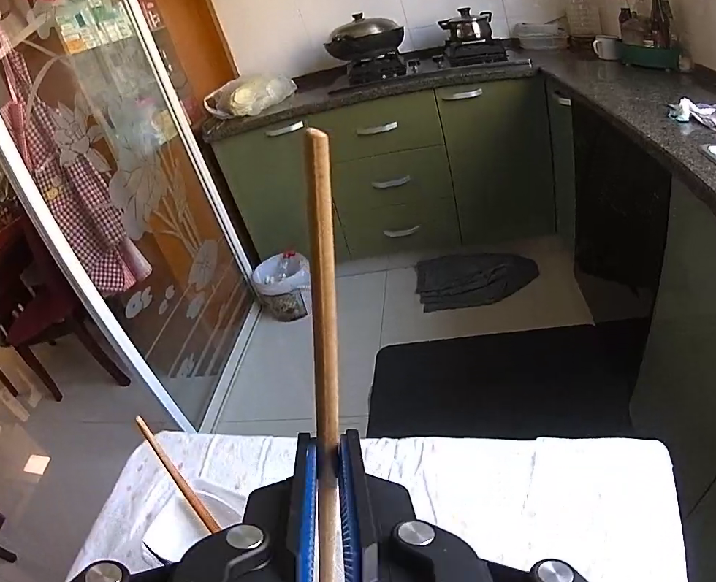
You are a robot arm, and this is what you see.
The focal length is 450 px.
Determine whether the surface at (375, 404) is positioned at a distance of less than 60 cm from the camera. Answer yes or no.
No.
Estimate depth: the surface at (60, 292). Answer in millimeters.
About 1492 mm.
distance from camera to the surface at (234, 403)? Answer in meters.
About 1.548 m.
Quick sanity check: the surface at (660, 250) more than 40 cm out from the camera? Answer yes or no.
Yes.
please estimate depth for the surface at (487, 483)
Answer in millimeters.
About 360 mm.
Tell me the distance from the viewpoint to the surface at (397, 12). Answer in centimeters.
About 174.9 cm.
